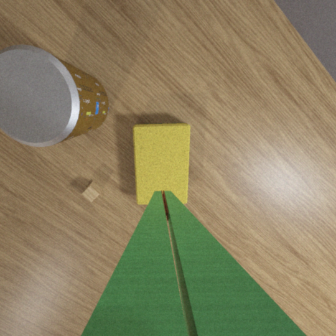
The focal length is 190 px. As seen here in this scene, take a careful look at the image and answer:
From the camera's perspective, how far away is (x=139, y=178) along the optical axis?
0.25 meters

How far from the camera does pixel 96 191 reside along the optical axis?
0.25m

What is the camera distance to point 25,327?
350mm

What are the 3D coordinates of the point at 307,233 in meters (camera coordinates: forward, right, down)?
(0.324, 0.223, 0.105)

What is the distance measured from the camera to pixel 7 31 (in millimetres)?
204

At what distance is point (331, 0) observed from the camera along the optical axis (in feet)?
1.57

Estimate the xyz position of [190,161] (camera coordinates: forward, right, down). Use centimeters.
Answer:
(27.1, 3.1, -0.9)

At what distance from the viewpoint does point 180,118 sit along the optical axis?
0.827ft

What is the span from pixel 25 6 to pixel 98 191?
0.24m

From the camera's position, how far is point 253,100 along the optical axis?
253mm

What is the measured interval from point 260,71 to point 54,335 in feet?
1.94

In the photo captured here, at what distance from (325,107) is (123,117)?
0.27 m

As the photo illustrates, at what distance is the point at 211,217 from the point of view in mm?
303

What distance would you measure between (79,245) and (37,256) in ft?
0.26
